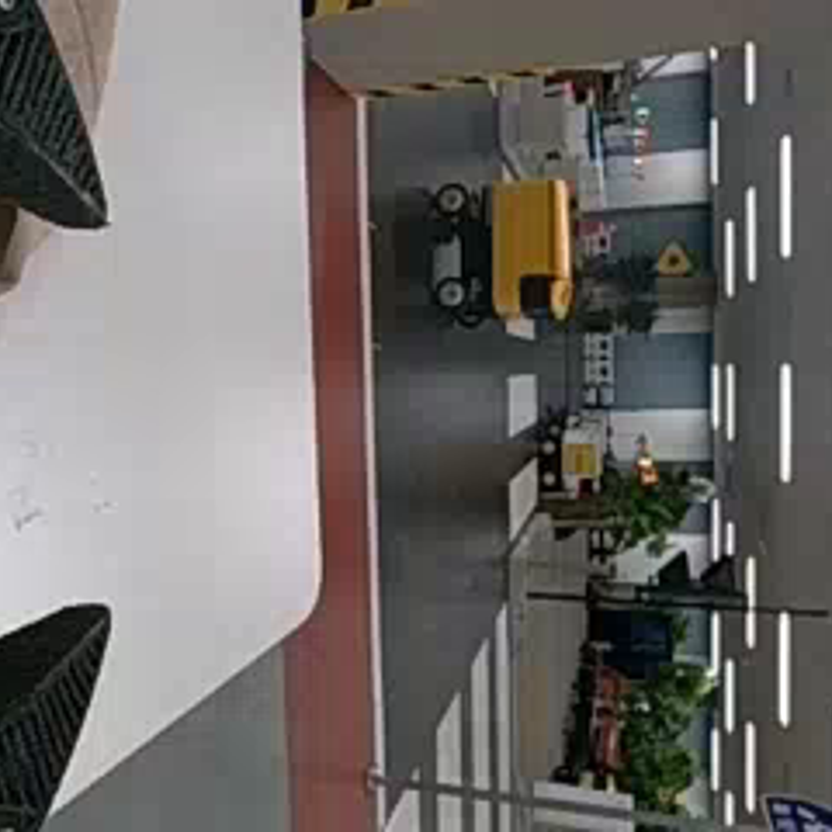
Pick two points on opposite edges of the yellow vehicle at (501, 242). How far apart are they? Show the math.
True size ≈ 72.6 cm
Edge pixels: (499, 186), (505, 318)
Size in pixels = sqrt((505 - 499)^2 + (318 - 186)^2) = 132 px
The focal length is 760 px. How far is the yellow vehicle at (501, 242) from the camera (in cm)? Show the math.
Depth = focal length * true size / size in pixels = 760 * 72.6 / 132 = 418.0 cm
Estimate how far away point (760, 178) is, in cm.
932.8
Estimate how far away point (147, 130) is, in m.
0.424
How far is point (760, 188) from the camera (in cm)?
935.2
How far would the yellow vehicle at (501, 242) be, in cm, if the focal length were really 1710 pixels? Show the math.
Depth = focal length * true size / size in pixels = 1710 * 72.6 / 132 = 940.5 cm
